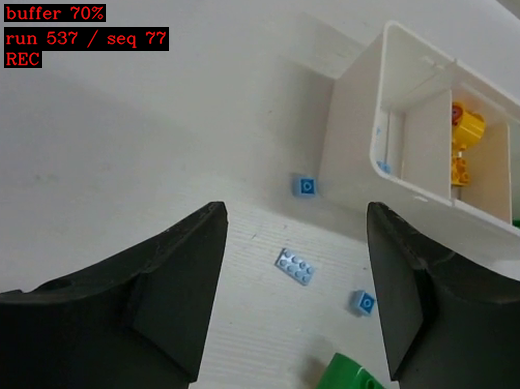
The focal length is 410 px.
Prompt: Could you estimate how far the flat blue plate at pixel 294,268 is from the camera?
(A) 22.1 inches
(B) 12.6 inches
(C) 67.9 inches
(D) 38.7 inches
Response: (B)

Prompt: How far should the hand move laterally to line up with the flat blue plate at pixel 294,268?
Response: Left by 0.5 inches

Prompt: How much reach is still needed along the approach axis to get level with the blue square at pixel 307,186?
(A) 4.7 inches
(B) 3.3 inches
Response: (A)

